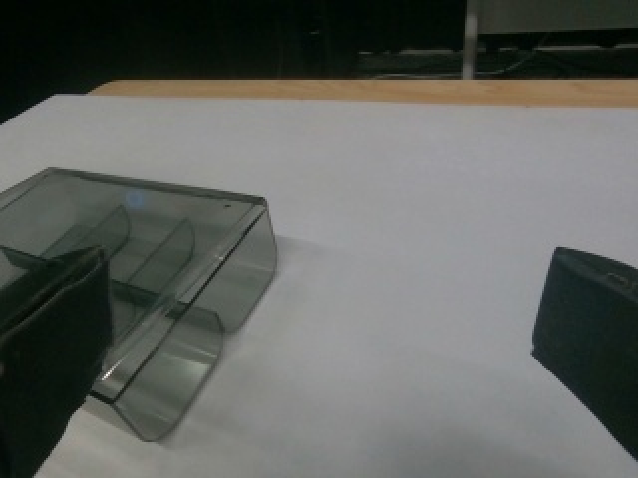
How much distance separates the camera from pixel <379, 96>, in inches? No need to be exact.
18

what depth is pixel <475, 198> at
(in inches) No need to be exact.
11

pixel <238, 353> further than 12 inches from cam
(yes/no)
no

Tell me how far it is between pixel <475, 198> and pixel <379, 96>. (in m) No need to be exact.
0.22

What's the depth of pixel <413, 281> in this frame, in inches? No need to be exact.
9

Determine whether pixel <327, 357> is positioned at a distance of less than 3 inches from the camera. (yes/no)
no

